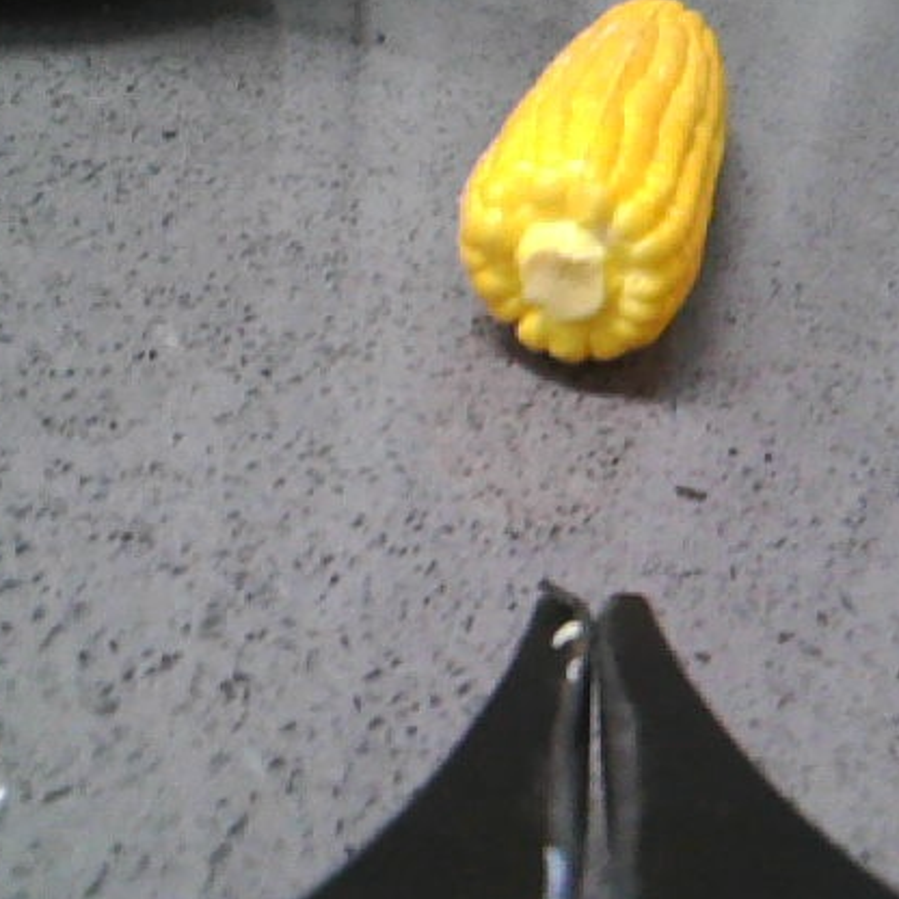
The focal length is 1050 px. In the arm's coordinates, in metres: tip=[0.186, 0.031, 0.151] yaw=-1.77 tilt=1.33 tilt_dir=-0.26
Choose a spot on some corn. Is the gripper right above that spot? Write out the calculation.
Corn: pixel (586, 202)
Going straight down, the gripper lands at: (540, 865)
Offset right in the image ≈ -0.002 m
Offset up in the image ≈ 0.104 m
Image right, in the arm's axes = (cos(yaw), sin(yaw)) = (cos(-1.77), sin(-1.77)) = (-0.198, -0.980)
Image up, in the arm's axes = (-sin(yaw), cos(yaw)) = (0.980, -0.198)
Move = offset right × image right + offset up × image up = -0.002 × (-0.198, -0.980) + 0.104 × (0.980, -0.198) = (0.102, -0.019) m
New position = tip + move = (0.186, 0.031) + (0.102, -0.019) = (0.288, 0.012) m
Length of the move = √(0.102² + (-0.019)²) = 0.104 m
Lined up (within 0.02 m)? 0.104 ≥ 0.02, so no
